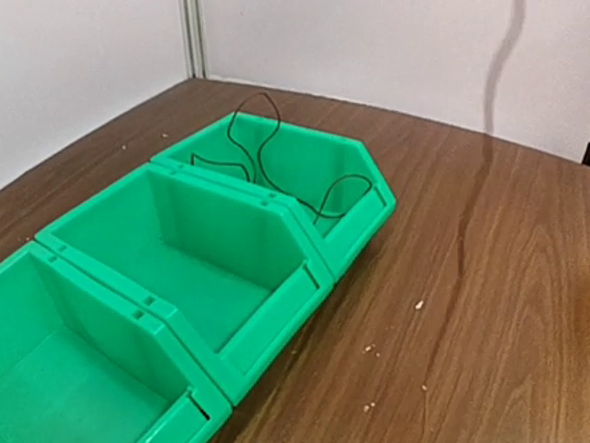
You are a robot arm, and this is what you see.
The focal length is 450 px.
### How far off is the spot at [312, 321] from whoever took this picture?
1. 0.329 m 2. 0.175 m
1

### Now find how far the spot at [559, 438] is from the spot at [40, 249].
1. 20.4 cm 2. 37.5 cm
2

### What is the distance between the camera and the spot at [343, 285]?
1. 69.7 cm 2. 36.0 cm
2

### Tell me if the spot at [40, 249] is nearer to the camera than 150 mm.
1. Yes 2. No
2

